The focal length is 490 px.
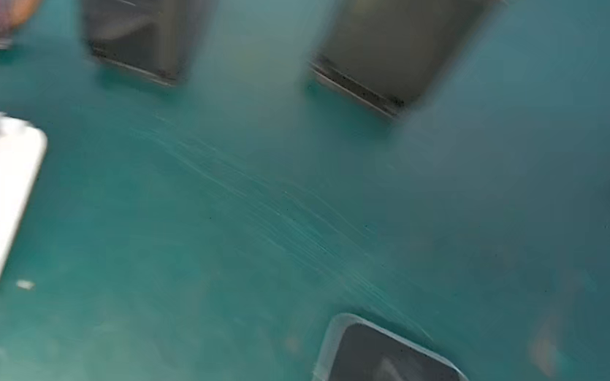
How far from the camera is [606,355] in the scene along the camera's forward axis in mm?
345

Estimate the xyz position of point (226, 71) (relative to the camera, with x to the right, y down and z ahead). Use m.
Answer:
(-0.057, -0.081, 0.352)

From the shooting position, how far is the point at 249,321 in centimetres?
31.0

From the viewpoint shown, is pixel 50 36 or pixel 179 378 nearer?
pixel 179 378

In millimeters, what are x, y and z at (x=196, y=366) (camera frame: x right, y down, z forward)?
(-66, 97, 297)

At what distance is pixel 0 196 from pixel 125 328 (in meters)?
0.116

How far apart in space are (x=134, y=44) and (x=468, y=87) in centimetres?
22.8

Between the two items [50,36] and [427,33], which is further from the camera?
[50,36]

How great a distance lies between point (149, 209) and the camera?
0.315m

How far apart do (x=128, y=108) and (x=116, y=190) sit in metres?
0.058

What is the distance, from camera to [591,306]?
1.151 feet

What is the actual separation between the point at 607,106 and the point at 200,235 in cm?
27.5

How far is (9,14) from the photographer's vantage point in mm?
321

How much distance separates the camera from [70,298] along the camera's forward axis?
29.0 centimetres

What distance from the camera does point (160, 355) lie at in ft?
0.965

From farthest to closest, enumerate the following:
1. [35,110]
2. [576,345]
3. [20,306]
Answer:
[576,345] > [35,110] > [20,306]

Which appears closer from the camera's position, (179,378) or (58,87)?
(179,378)

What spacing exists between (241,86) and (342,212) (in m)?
0.105

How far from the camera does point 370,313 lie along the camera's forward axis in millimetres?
326

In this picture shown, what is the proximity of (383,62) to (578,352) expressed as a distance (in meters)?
0.183

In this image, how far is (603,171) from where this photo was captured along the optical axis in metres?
0.377

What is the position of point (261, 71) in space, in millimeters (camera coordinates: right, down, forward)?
(-32, -80, 356)

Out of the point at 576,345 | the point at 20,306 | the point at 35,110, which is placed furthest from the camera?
the point at 576,345
